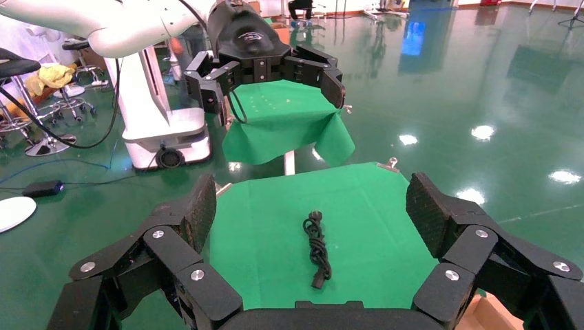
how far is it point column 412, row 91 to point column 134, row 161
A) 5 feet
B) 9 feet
B
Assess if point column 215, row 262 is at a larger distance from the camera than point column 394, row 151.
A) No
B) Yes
A
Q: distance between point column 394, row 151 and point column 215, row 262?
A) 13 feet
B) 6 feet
B
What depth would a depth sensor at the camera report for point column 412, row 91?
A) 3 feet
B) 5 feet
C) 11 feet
C
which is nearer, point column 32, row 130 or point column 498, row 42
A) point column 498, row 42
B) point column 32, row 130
B
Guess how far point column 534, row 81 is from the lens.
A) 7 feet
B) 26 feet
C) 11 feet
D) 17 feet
C
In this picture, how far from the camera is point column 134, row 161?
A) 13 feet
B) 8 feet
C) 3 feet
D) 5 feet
B
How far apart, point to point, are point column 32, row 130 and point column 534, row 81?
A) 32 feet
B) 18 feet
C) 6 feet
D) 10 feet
B
